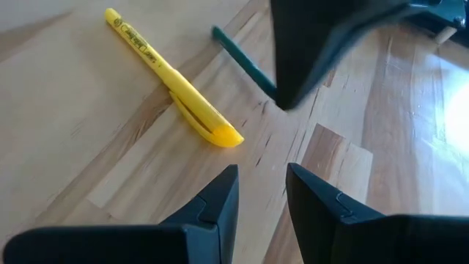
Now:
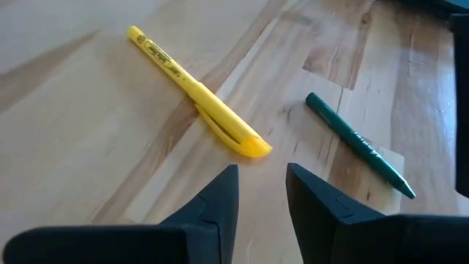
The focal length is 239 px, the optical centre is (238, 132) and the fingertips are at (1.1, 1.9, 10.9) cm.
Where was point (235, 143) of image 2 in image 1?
[207, 133]
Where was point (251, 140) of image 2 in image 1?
[224, 130]
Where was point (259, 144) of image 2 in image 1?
[231, 134]
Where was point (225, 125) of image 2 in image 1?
[199, 114]
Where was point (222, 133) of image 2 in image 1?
[195, 122]
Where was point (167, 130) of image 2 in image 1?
[139, 116]
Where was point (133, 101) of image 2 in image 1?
[105, 84]
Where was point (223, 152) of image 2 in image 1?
[195, 140]
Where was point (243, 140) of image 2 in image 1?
[216, 130]
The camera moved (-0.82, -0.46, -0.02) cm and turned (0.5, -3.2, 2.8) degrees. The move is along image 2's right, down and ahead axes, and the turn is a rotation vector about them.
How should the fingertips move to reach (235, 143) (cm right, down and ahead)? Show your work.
Same point in image 1: (207, 133)
Lens distortion: small
With the camera's turn undone = (207, 133) rotated by (-0.5, 3.2, -2.8) degrees = (221, 136)
Shift in x = 221 - 235 = -14 px
Pixels from centre = 221 - 238 = -17 px
Depth = (focal length · move right - pixels from centre · move ahead) / shift = (239 · (-0.82) - (-17) · (-0.02)) / (-14) = (-195.98 - 0.34) / (-14) = -196.32 / (-14) = 14.0 cm
Right of the camera = (x - centre x) · depth / focal length = (235 - 238) · 14.0 / 239 = -0.2 cm
Down from the camera = (y - centre y) · depth / focal length = (143 - 132) · 14.0 / 239 = 0.6 cm
From the fingertips = (right, down, depth) - fingertips = (-0.2, 0.6, 14.0) - (1.1, 1.9, 10.9) = (-1.3, -1.3, 3.1) cm
Would closing now pinch that exact spot? no
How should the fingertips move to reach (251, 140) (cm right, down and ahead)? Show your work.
Same point in image 1: (224, 130)
Lens distortion: small
With the camera's turn undone = (224, 130) rotated by (-0.5, 3.2, -2.8) degrees = (237, 132)
Shift in x = 237 - 251 = -14 px
Pixels from centre = 237 - 238 = -1 px
Depth = (focal length · move right - pixels from centre · move ahead) / shift = (239 · (-0.82) - (-1) · (-0.02)) / (-14) = (-195.98 - 0.02) / (-14) = -196 / (-14) = 14.0 cm
Right of the camera = (x - centre x) · depth / focal length = (251 - 238) · 14.0 / 239 = 0.8 cm
Down from the camera = (y - centre y) · depth / focal length = (140 - 132) · 14.0 / 239 = 0.5 cm
From the fingertips = (right, down, depth) - fingertips = (0.8, 0.5, 14.0) - (1.1, 1.9, 10.9) = (-0.3, -1.4, 3.1) cm
Would closing now pinch that exact spot? no
